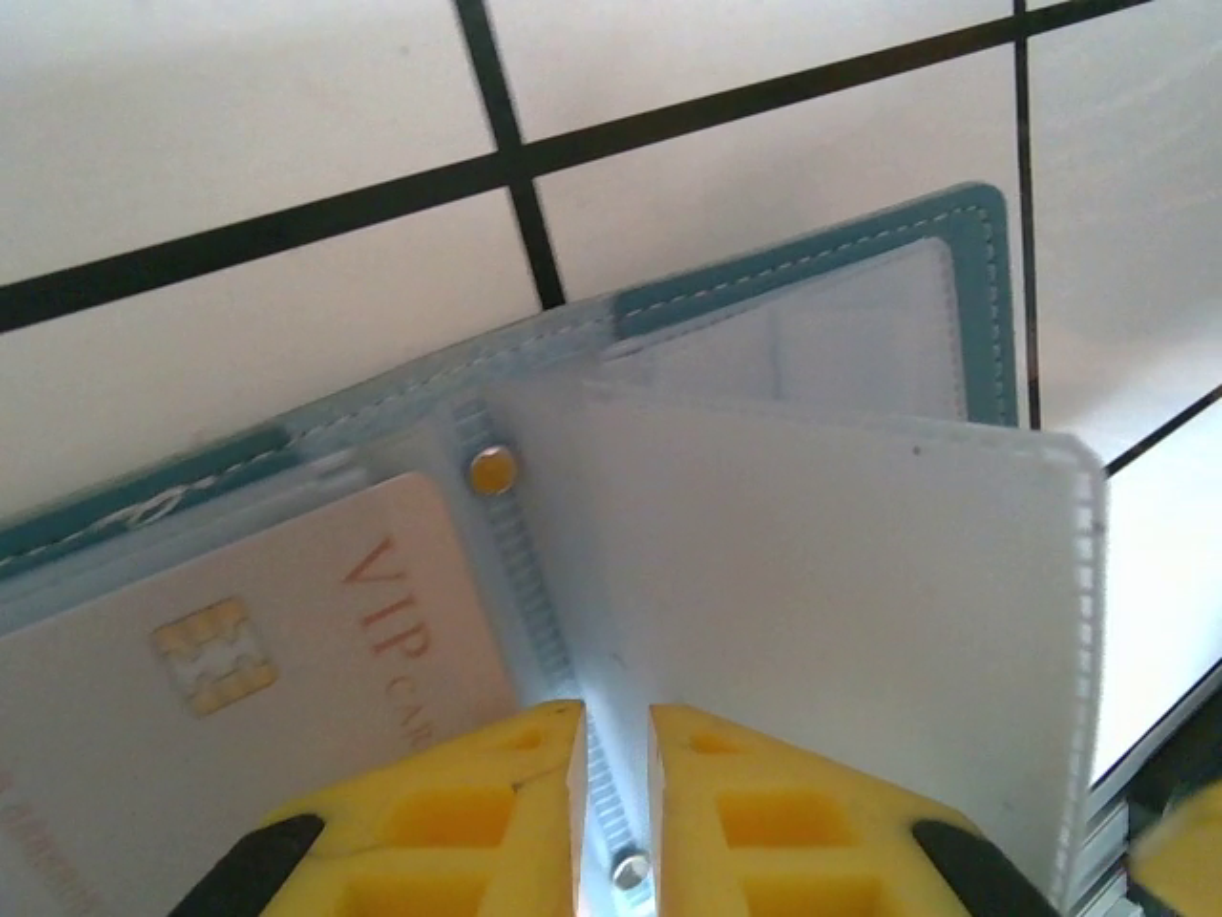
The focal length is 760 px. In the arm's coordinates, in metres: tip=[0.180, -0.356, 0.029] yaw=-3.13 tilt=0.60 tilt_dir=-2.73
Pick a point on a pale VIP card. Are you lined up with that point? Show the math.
Pale VIP card: pixel (287, 650)
Going straight down, the gripper lands at: (572, 696)
Gap right in the picture ≈ -0.035 m
Gap up in the picture ≈ 0.017 m
Picture right, in the arm's axes = (cos(yaw), sin(yaw)) = (cos(-3.13), sin(-3.13)) = (-1.000, -0.012)
Picture up, in the arm's axes = (-sin(yaw), cos(yaw)) = (0.012, -1.000)
Move = gap right × picture right + gap up × picture up = -0.035 × (-1.000, -0.012) + 0.017 × (0.012, -1.000) = (0.035, -0.017) m
New position = tip + move = (0.180, -0.356) + (0.035, -0.017) = (0.215, -0.373) m
Distance to move = √(0.035² + (-0.017)²) = 0.039 m
Lined up (within 0.02 m)? 0.039 ≥ 0.02, so no
